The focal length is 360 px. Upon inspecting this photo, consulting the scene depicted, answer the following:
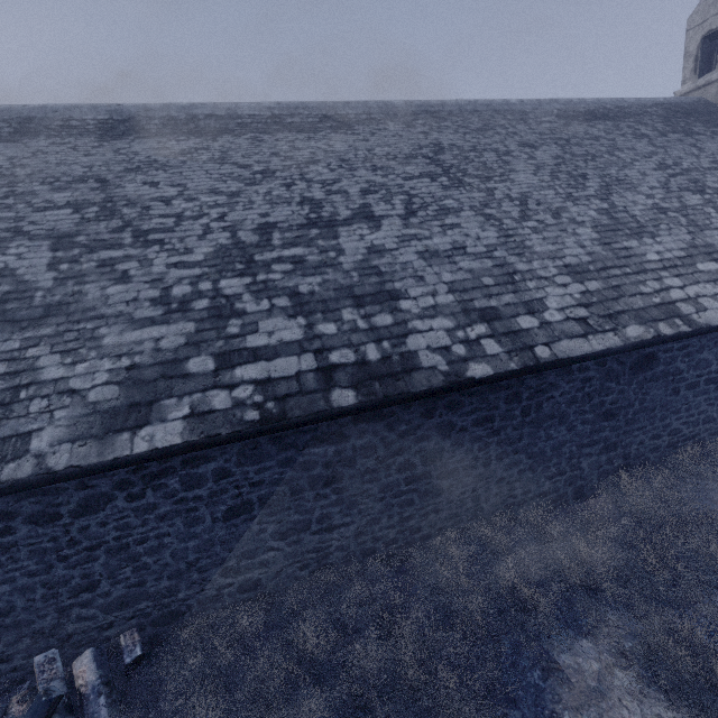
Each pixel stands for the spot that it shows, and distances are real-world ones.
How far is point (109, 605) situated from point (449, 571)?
4.39 m

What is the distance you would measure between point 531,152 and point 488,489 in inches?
345

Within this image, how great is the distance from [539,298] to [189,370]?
5.68 metres

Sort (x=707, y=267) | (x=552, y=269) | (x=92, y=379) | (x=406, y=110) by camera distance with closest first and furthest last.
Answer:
1. (x=92, y=379)
2. (x=552, y=269)
3. (x=707, y=267)
4. (x=406, y=110)

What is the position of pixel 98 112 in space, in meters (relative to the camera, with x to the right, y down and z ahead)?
(-6.15, -5.81, 8.47)

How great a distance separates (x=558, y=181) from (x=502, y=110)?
4.20m

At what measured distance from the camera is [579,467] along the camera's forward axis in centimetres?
633

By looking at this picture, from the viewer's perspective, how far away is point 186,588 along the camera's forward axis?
4746 mm

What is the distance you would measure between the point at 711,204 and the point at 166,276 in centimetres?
1229

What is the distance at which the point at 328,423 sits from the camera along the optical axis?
191 inches

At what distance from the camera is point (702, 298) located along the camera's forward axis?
6.68m

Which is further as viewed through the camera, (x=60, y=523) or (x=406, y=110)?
(x=406, y=110)

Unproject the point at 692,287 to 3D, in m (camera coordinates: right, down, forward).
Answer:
(6.36, -1.36, 6.84)

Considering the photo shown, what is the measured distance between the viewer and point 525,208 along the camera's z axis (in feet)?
25.5

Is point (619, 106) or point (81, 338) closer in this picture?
point (81, 338)

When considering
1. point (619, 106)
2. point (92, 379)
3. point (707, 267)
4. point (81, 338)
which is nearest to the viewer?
point (92, 379)

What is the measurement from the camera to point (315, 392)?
4.73 m

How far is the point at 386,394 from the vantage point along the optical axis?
4805 millimetres

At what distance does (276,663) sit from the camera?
4090 mm

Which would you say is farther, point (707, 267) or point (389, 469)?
point (707, 267)

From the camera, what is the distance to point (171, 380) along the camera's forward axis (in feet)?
15.1

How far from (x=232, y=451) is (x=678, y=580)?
18.9ft

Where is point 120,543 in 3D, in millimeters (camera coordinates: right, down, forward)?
(-2916, 2257, 4391)
